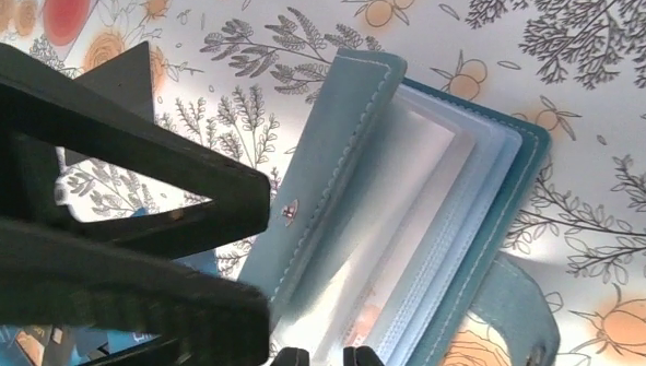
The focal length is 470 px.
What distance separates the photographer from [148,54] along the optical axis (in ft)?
0.846

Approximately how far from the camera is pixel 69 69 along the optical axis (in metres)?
0.298

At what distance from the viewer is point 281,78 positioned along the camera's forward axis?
209 mm

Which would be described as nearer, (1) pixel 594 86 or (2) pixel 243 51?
(1) pixel 594 86

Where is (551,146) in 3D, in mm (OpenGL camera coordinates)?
(73, 11, -149)

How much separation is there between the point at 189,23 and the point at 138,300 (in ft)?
0.664

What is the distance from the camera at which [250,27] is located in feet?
0.725

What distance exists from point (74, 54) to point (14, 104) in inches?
8.70

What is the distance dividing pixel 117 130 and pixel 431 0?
0.123m

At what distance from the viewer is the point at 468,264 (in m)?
0.153

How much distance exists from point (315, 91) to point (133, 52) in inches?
4.95

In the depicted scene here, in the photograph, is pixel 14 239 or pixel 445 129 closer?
pixel 14 239

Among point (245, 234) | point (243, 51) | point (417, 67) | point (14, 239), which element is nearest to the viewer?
point (14, 239)

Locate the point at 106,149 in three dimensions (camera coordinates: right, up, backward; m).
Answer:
(-0.050, 0.008, -0.109)

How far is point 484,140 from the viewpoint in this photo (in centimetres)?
15.3

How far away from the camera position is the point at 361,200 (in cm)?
17.4

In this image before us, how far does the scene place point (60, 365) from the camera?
0.278 meters

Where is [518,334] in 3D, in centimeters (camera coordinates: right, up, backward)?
(6.3, -4.9, -14.8)

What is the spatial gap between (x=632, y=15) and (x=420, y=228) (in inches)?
3.55

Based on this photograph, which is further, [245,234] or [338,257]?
[338,257]

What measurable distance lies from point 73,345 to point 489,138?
10.21 inches

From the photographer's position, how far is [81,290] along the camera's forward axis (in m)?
0.068

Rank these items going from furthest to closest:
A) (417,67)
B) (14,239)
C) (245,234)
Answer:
(417,67)
(245,234)
(14,239)
